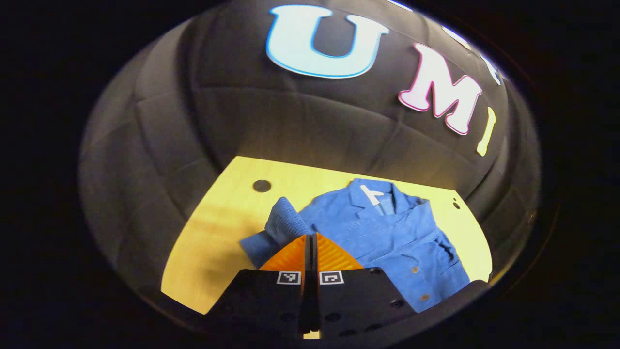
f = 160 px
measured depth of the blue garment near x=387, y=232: 36.2 centimeters.
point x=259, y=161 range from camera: 52.5 centimeters.
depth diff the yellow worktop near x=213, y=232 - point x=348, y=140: -17.6 centimeters.
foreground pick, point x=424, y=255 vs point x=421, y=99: Point x=424, y=255.
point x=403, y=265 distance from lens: 26.3 centimeters.
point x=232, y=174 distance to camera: 45.9 centimeters.
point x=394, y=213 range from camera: 42.9 centimeters.
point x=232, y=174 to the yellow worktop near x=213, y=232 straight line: 23.5 centimeters.
